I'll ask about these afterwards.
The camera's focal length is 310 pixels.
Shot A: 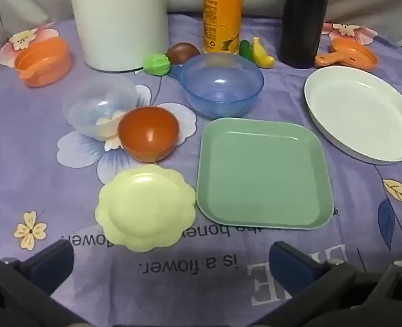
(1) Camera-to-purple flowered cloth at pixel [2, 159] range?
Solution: 323 mm
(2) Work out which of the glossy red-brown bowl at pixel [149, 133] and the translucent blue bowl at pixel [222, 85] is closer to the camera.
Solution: the glossy red-brown bowl
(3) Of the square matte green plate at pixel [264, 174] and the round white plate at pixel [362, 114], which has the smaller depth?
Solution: the square matte green plate
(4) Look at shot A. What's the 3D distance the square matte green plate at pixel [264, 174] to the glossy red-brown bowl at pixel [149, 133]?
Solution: 129 mm
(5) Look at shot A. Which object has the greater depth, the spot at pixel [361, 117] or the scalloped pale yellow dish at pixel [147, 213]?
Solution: the spot at pixel [361, 117]
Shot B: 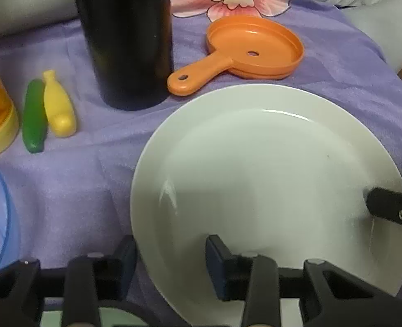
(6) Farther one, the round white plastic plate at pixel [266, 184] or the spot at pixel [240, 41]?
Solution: the spot at pixel [240, 41]
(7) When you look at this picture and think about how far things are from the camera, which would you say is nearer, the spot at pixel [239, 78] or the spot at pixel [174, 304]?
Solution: the spot at pixel [174, 304]
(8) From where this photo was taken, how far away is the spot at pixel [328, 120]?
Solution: 223 mm
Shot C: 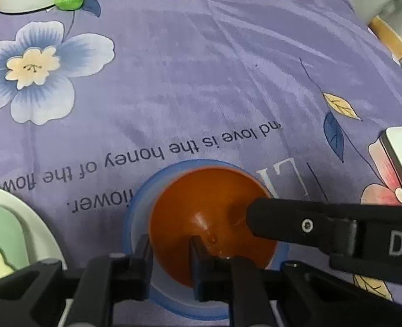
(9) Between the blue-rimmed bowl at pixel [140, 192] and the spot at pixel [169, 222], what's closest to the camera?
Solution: the spot at pixel [169, 222]
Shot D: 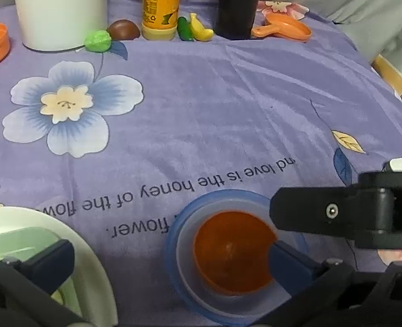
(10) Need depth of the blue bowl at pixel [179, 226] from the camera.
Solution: 212 mm
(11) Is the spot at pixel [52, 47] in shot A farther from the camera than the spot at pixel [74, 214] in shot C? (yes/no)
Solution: yes
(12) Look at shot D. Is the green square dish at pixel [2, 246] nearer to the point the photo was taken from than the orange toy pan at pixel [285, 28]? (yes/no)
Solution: yes
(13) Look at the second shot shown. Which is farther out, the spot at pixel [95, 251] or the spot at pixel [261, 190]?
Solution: the spot at pixel [261, 190]
